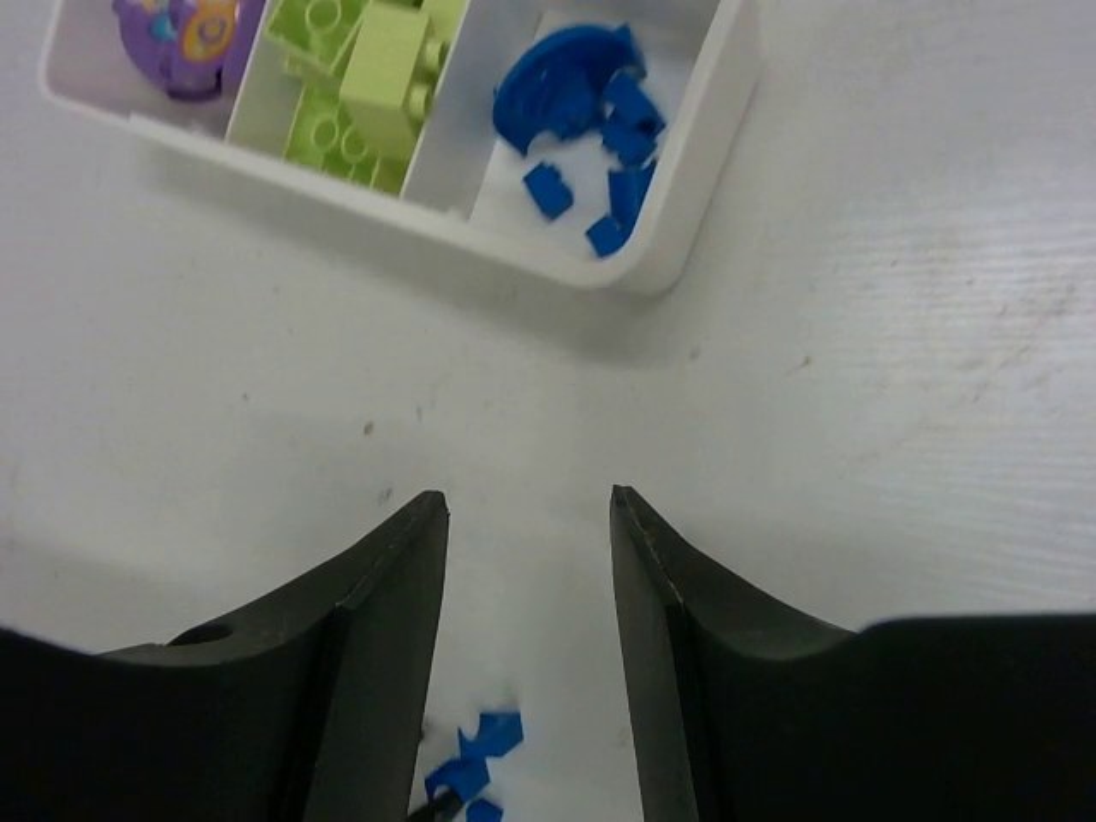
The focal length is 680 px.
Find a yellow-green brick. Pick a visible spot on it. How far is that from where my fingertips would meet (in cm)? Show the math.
Where the fingertips would meet: at (527, 503), depth ≈ 14.9 cm
Yellow-green brick: at (398, 59), depth ≈ 19.3 cm
Forward = object depth - fingertip depth = 19.3 - 14.9 = 4.4 cm
Right of the fingertips ≈ -3.9 cm
Down from the fingertips ≈ -12.2 cm
Distance = √(forward² + right² + down²) = √(4.4² + (-3.9)² + (-12.2)²) = 13.5 cm
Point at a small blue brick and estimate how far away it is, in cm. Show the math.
Location: (550, 192)
Edge pixels: (535, 166), (563, 213)
Apparent size = √((563 - 535)² + (213 - 166)²) = 55 px
True size ≈ 1.8 cm
Distance from the camera = focal length × true size / apparent size = 680 × 1.8 / 55 = 22.3 cm
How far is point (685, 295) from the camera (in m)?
0.211
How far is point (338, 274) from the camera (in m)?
0.273
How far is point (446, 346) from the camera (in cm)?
24.9
